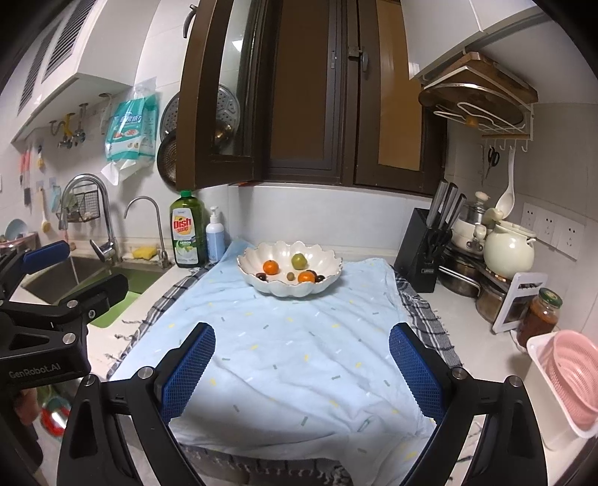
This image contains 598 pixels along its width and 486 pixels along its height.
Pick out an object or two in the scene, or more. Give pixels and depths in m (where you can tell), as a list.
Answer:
- wooden corner shelf [482, 82]
- pale tabletop [467, 336]: 0.420 m

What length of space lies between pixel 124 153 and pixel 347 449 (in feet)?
3.201

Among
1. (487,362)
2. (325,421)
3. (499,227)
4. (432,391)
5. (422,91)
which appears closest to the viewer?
(432,391)

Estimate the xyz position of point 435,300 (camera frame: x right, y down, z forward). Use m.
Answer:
(0.380, 0.124, 0.570)

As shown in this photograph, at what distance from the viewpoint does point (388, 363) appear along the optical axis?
0.363m

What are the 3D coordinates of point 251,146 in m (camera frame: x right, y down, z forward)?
(-0.153, -0.334, 0.627)

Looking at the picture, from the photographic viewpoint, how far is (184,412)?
0.801 ft

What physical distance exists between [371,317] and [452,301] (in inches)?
11.74

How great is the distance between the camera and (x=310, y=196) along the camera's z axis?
0.711 metres

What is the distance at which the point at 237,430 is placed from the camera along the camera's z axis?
0.235 metres

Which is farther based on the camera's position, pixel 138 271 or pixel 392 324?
pixel 138 271

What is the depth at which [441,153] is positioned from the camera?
689 mm

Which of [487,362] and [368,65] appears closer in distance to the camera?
[487,362]

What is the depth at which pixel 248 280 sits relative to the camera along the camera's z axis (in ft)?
1.818

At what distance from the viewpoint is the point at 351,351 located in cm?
39.7

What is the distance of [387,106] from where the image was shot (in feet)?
2.125

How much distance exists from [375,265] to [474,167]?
0.529 metres

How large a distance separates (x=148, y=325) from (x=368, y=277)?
606 mm
